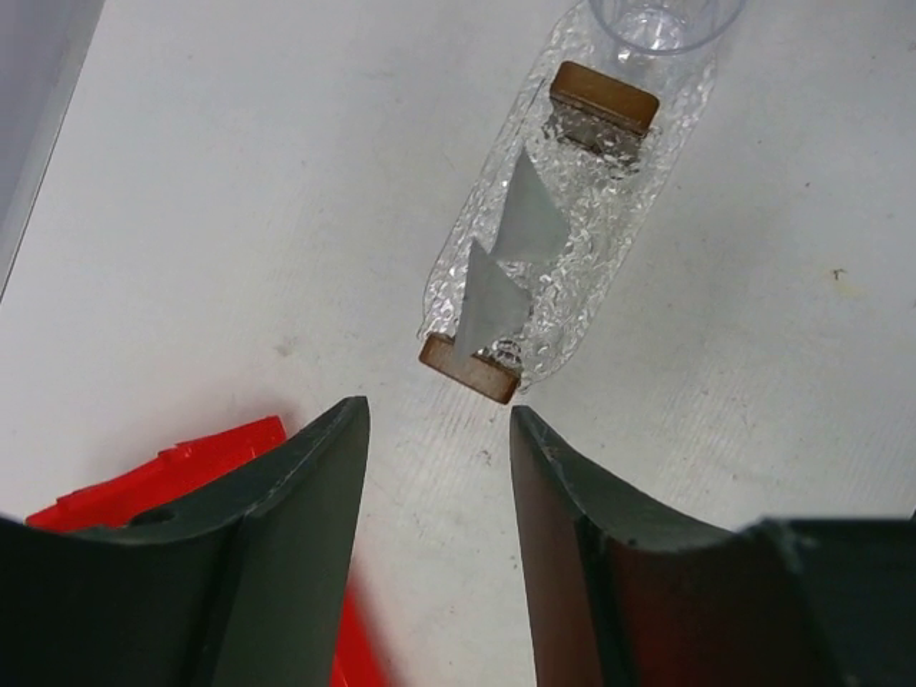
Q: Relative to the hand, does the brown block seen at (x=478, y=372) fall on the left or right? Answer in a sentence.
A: Pretty sure it's right.
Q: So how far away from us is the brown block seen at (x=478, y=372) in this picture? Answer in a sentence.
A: It's 32 cm away.
